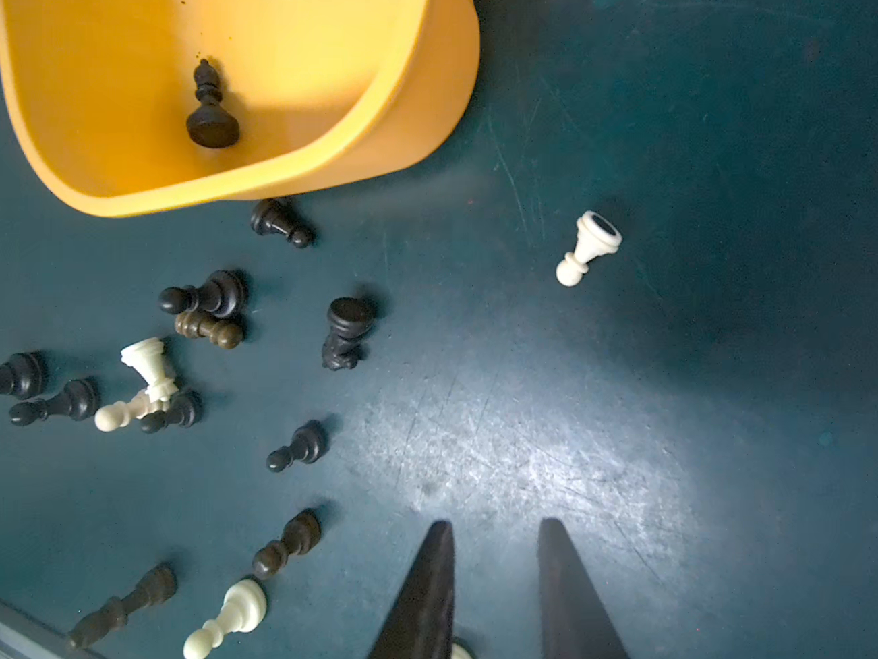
Shift needed to aim at the black pawn near 210,124, excluding any forward motion? Use inches. Reply in plain English. -> Lining up the fingers on the black pawn near 210,124 means moving them 4.6 in left and 2.4 in up.
Distance, please: fingertips to the white pawn near 597,234. Use inches. Reply in plain English. -> The white pawn near 597,234 is located 3.8 in from the end effector's fingertips.
What's the approach distance from the fingertips to the black pawn near 210,124? Use inches. Reply in plain English. -> For the fingertips to be even with the black pawn near 210,124, the arm must advance 5.6 in.
